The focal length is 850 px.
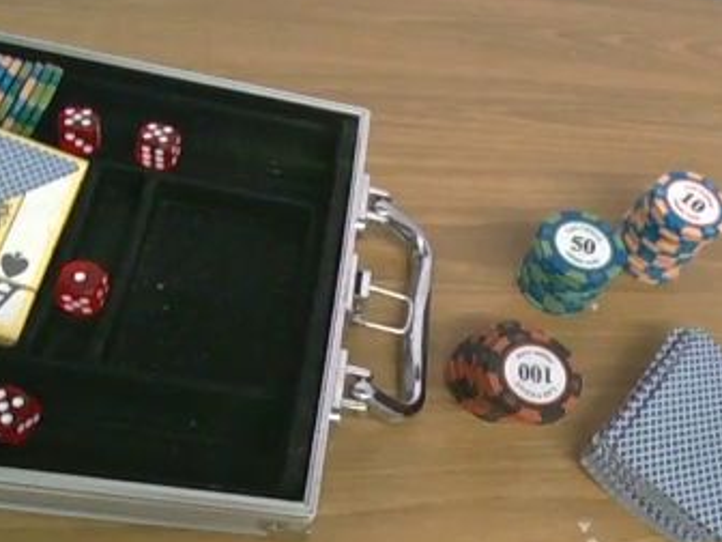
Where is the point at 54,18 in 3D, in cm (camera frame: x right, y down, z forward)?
(-15.6, -13.0, 46.6)

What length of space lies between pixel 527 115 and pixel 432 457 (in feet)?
0.731

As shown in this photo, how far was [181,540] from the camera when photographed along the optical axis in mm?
314

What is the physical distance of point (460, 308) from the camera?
15.50 inches

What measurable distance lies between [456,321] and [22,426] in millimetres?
183

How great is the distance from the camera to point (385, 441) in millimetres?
348

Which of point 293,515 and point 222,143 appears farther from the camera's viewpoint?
point 222,143

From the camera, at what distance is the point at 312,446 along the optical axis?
0.307m

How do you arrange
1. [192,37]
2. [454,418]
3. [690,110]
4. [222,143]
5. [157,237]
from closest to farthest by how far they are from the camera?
[454,418], [157,237], [222,143], [192,37], [690,110]

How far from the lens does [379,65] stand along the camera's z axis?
484mm

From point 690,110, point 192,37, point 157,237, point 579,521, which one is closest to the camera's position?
point 579,521

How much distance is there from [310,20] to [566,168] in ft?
0.556

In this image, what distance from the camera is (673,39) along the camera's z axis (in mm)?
547

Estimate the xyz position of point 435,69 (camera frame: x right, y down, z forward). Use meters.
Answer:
(0.044, -0.115, 0.490)

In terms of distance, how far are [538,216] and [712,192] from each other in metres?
0.089

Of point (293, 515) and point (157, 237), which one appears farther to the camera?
point (157, 237)

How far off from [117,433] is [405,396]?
0.113 meters

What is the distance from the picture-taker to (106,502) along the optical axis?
0.987 feet

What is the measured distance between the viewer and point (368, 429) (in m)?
0.350

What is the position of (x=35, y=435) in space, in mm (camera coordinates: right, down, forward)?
(-118, 61, 322)

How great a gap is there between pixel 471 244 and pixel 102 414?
0.188 m

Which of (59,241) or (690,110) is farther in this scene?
(690,110)

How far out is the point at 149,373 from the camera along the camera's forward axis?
332mm
